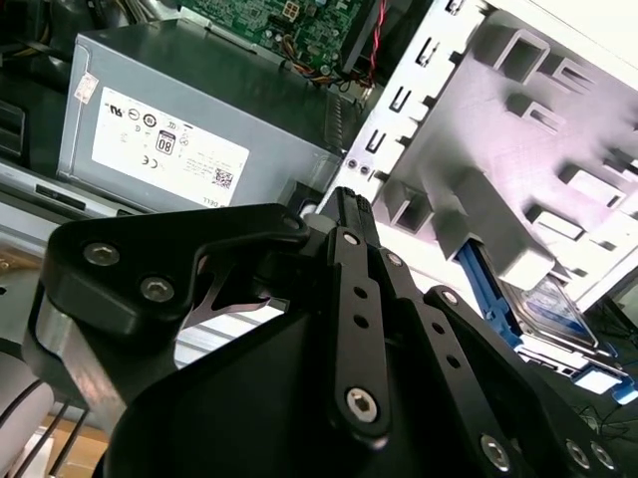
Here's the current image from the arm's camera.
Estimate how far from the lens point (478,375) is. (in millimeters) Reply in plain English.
Point (478,375) appears at a camera distance of 99 mm.
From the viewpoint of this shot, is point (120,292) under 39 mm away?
no
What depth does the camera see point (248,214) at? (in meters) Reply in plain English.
In this image, the depth of point (248,214) is roughly 0.110 m.
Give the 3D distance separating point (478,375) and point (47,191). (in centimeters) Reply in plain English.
Measured in 3D, the distance from point (478,375) to point (47,191) is 22.9 cm.
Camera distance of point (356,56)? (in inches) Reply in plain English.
Point (356,56) is at a depth of 7.1 in.
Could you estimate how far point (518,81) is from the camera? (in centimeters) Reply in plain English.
Point (518,81) appears at a camera distance of 29.3 cm.
